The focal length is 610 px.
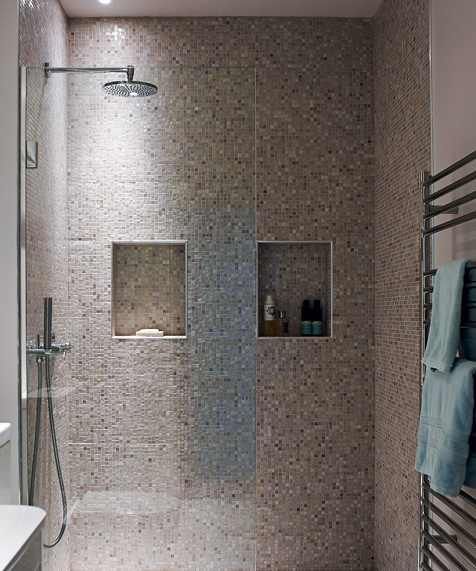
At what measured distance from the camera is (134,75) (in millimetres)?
2194

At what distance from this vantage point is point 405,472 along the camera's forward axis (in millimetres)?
2548

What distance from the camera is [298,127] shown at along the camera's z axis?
3042 millimetres

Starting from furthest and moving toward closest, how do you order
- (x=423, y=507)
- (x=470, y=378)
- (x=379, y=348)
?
(x=379, y=348), (x=423, y=507), (x=470, y=378)

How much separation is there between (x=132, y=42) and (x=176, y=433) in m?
1.90

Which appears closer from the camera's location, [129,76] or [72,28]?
[129,76]

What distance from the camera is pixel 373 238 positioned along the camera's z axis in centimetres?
303

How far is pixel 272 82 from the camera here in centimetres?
304

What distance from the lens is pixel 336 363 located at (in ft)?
9.80

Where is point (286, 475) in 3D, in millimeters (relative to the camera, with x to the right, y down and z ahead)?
(235, 915, 2927)

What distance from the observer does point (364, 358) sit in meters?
3.00

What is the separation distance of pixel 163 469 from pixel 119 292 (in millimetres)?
659

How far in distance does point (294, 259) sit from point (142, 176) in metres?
1.09

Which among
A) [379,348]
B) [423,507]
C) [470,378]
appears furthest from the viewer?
[379,348]

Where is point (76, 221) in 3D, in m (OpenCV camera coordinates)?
(-0.57, -0.22, 2.16)

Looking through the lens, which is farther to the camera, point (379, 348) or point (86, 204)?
point (379, 348)

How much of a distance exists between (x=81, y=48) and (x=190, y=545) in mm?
2306

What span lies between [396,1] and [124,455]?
220cm

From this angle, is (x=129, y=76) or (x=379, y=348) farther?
(x=379, y=348)

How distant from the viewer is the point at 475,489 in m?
1.83

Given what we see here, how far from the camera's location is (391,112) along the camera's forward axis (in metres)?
2.83

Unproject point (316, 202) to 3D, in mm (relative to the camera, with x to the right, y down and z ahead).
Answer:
(371, -391, 3025)

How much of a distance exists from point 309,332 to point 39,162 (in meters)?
1.48
